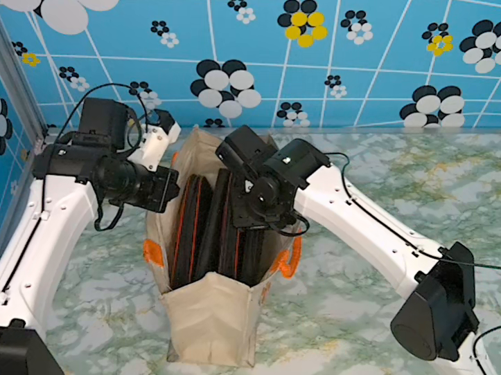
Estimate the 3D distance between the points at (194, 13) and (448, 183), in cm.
65.9
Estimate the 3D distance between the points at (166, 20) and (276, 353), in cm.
68.9
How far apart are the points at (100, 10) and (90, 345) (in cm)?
65.0
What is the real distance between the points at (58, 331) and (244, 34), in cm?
68.4
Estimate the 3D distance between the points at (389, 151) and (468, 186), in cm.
19.0
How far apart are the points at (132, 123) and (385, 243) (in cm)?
36.0
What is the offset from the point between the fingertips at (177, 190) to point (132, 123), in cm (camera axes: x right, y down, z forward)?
-3.9, -9.5, -15.1
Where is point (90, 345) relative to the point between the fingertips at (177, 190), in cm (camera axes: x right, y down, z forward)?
-16.4, 27.6, 6.5
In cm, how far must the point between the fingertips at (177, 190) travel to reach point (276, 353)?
33.6
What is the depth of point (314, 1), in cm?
101.4
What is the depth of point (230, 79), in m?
1.164
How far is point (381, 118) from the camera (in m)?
1.239
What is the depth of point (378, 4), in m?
1.014
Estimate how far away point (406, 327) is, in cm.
59.4
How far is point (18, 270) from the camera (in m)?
0.477
